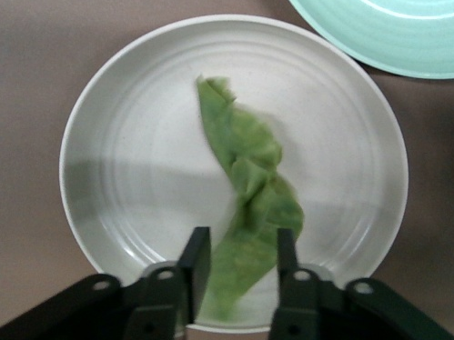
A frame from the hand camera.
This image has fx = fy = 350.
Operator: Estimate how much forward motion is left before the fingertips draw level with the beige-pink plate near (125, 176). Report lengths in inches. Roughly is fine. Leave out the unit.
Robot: 2
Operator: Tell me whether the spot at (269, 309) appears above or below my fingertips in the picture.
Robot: below
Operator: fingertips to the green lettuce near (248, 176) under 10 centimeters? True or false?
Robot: true
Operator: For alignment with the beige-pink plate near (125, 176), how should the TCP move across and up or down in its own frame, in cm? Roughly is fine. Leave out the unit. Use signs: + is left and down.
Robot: +8, -3
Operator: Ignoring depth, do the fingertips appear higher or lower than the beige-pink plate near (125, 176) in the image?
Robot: lower
